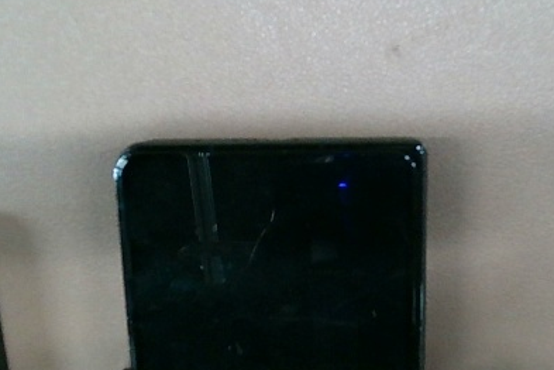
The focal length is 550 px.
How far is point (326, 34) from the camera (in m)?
0.12
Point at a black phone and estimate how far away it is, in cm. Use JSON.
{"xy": [274, 253], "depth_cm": 12.2}
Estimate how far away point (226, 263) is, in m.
0.12
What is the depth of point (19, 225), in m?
0.14
